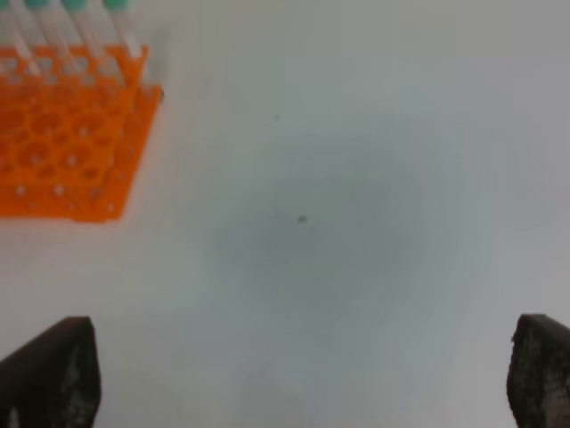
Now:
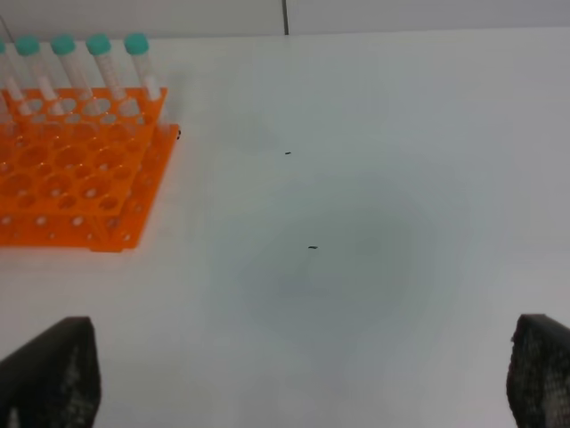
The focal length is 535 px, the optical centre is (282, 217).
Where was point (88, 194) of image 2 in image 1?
[69, 162]
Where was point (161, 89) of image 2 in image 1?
[142, 47]
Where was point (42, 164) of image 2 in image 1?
[18, 130]
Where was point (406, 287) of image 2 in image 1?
[399, 257]
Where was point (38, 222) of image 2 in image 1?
[18, 191]
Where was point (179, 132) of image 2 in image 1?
[162, 93]
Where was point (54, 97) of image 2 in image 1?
[30, 56]
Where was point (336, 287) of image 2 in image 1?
[327, 257]
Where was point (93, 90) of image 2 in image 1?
[69, 48]
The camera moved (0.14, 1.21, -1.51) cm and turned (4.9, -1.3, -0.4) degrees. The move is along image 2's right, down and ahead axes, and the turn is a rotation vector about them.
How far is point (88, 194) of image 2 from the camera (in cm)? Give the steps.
In image 1: (69, 162)
Lens distortion: small
Corrected for the turn = (69, 162) rotated by (-4.9, 1.3, 0.4) degrees = (84, 207)
Parallax in y = 207 - 194 = 13 px
Pixels from centre = 207 - 217 = -10 px
Depth = (focal length · move down - pixels from centre · move ahead) / parallax = (535 · 1.21 - (-10) · (-1.51)) / 13 = (647.35 - 15.1) / 13 = 632.25 / 13 = 48.6 cm
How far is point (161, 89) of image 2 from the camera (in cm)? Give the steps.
In image 1: (142, 47)
Lens distortion: small
Corrected for the turn = (142, 47) rotated by (-4.9, 1.3, 0.4) degrees = (159, 96)
Parallax in y = 96 - 89 = 7 px, too small to triangulate
Estimated depth ≈ 55.9 cm
